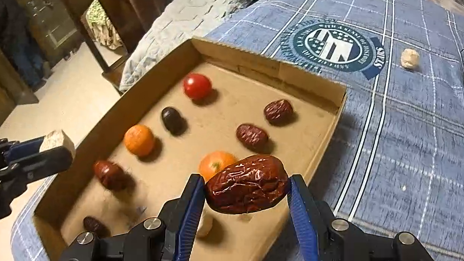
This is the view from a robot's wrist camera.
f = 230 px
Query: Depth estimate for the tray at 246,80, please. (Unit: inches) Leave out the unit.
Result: 10.5
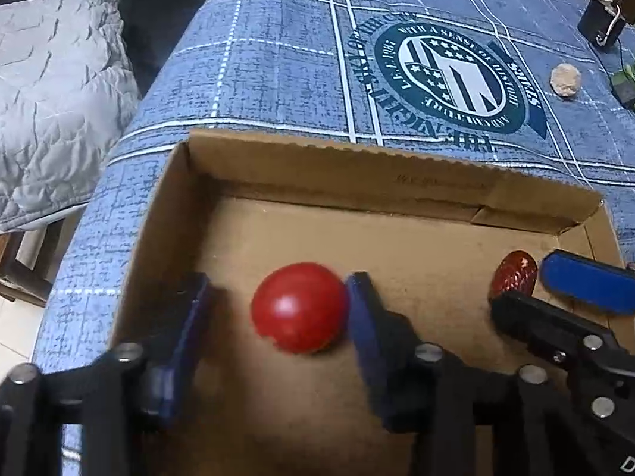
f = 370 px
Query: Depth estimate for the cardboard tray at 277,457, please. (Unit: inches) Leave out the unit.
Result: 3.9
